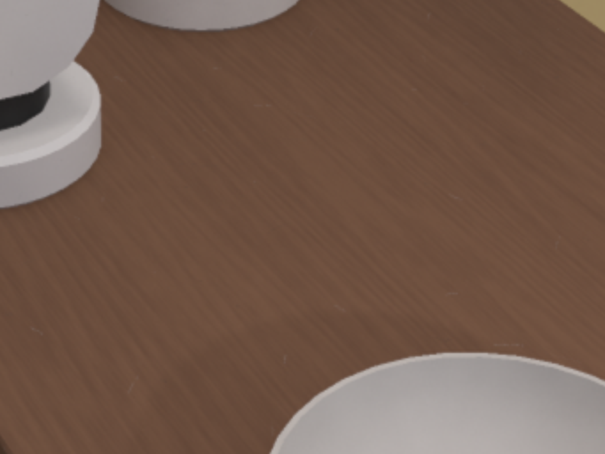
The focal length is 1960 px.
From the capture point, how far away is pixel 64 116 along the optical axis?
1.097m

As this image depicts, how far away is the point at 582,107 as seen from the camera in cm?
119.1

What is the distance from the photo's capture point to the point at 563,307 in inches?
40.50

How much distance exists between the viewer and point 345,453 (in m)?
0.883

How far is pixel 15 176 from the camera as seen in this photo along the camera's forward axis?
1.068 m

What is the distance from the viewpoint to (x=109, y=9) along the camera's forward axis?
126.9cm
